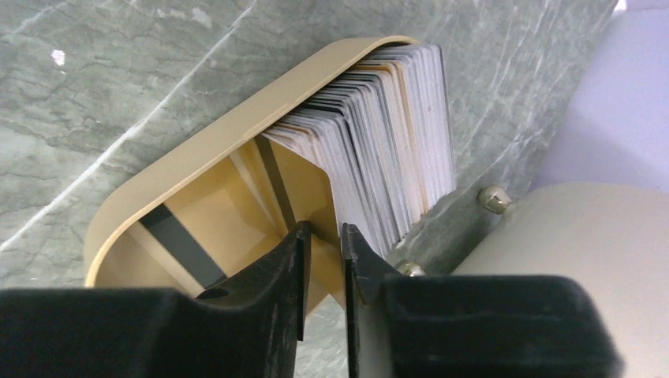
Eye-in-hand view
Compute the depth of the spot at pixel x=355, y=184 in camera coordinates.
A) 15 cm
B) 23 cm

A

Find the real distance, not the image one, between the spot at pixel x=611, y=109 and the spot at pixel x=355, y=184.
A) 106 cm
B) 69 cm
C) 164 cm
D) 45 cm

D

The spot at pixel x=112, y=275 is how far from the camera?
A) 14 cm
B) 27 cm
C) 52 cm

A

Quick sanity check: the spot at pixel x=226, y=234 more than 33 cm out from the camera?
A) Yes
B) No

B

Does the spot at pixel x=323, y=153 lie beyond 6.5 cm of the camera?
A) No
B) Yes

B

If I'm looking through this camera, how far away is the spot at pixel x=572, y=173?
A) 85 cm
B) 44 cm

B

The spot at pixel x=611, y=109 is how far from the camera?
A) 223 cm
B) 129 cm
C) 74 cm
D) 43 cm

D

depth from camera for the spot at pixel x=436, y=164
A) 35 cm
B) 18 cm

B

